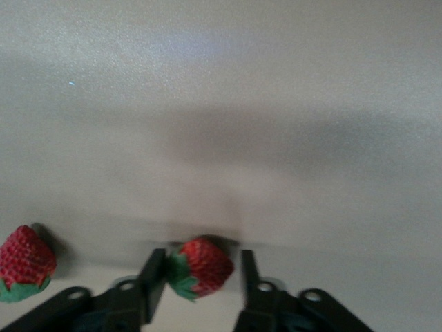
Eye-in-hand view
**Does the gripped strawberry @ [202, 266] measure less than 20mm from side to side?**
no

